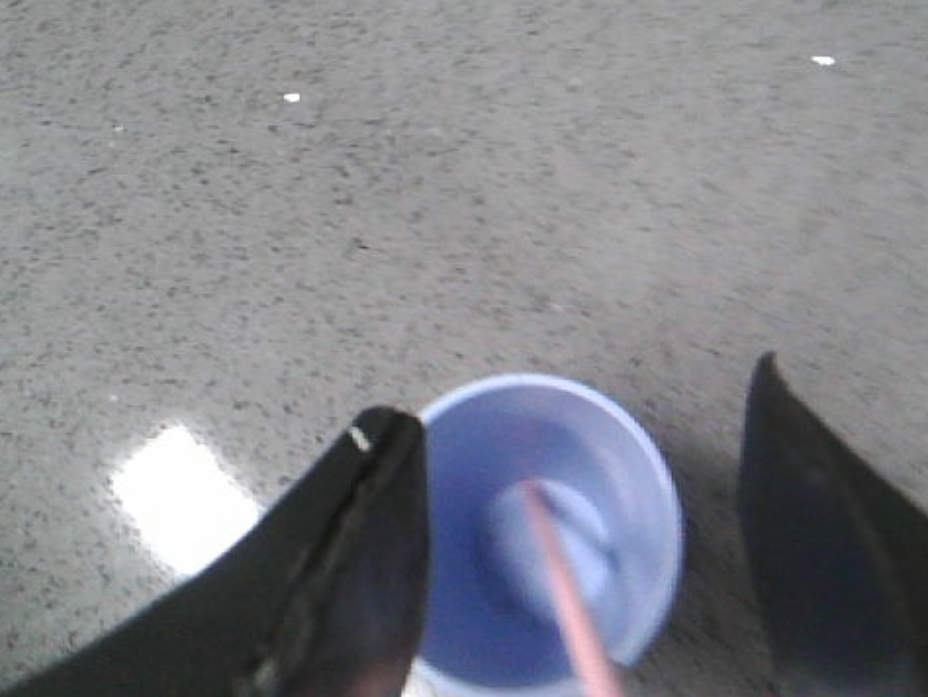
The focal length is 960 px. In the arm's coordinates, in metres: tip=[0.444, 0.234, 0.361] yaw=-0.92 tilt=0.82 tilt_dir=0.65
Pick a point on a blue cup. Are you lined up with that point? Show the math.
Blue cup: pixel (502, 433)
Where the gripper would land, going straight down: (585, 588)
Gap right in the image ≈ -0.024 m
Gap up in the image ≈ 0.043 m
Image right, in the arm's axes = (cos(yaw), sin(yaw)) = (cos(-0.92), sin(-0.92)) = (0.606, -0.796)
Image up, in the arm's axes = (-sin(yaw), cos(yaw)) = (0.796, 0.606)
Move = gap right * image right + gap up * image up = -0.024 * (0.606, -0.796) + 0.043 * (0.796, 0.606) = (0.020, 0.045) m
Goal = tip + move = (0.444, 0.234) + (0.020, 0.045) = (0.464, 0.279) m
Distance to move = sqrt(0.020^2 + 0.045^2) = 0.049 m
Lined up (within 0.02 m)? 0.049 >= 0.02, so no
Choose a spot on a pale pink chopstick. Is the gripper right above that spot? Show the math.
Pale pink chopstick: pixel (580, 635)
Where the gripper would land, going straight down: (585, 588)
Gap right in the image ≈ -0.002 m
Gap up in the image ≈ -0.012 m
Image right, in the arm's axes = (cos(yaw), sin(yaw)) = (cos(-0.92), sin(-0.92)) = (0.606, -0.796)
Image up, in the arm's axes = (-sin(yaw), cos(yaw)) = (0.796, 0.606)
Move = gap right * image right + gap up * image up = -0.002 * (0.606, -0.796) + (-0.012) * (0.796, 0.606) = (-0.011, -0.006) m
Goal = tip + move = (0.444, 0.234) + (-0.011, -0.006) = (0.433, 0.228) m
Distance to move = sqrt((-0.011)^2 + (-0.006)^2) = 0.013 m
Lined up (within 0.02 m)? 0.013 < 0.02, so yes
